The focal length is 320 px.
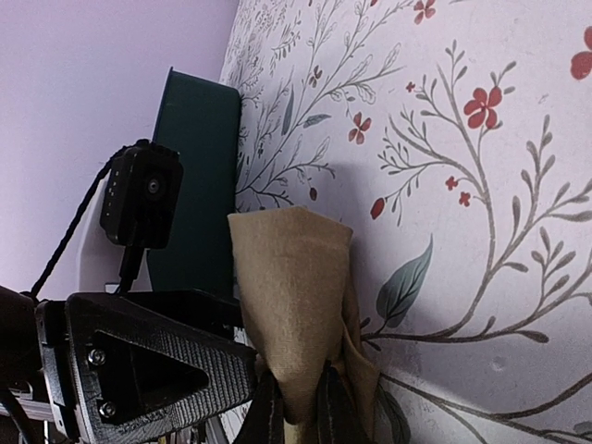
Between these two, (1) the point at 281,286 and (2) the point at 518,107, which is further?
(1) the point at 281,286

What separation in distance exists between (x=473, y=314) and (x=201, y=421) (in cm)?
8.9

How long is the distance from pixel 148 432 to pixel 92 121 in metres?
0.601

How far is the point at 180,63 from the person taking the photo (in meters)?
0.558

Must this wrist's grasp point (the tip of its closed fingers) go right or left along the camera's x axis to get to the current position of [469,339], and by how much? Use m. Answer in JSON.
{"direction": "right", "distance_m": 0.042}

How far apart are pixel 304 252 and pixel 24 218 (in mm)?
649

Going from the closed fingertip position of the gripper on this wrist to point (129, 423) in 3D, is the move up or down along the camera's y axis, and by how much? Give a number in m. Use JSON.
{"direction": "down", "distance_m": 0.022}

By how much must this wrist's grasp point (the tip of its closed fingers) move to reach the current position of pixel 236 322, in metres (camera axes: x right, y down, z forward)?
(-0.031, -0.003, 0.052)

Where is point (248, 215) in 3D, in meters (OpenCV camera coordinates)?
(-0.017, -0.001, 0.110)

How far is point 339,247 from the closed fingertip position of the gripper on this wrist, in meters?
0.046

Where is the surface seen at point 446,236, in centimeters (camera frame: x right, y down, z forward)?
(4.0, 0.4, 7.9)

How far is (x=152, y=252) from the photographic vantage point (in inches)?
9.03

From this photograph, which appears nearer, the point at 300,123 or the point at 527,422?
the point at 527,422

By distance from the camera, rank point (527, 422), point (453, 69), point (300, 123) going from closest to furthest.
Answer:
point (527, 422) < point (453, 69) < point (300, 123)

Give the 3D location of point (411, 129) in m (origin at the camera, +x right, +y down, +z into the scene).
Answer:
(0.037, -0.029, 0.095)

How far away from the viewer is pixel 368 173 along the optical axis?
0.114 metres

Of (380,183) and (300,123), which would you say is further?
(300,123)

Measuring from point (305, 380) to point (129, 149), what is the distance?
130 mm

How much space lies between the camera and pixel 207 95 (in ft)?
0.987

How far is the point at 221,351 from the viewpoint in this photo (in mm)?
87

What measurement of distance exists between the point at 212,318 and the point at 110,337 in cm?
5.9

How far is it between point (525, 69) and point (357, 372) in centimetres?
10.1

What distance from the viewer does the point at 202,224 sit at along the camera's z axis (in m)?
0.260

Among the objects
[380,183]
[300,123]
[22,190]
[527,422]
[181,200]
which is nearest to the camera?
[527,422]

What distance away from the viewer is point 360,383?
0.094 metres

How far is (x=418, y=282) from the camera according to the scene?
8.6 cm

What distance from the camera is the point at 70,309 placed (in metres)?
0.097
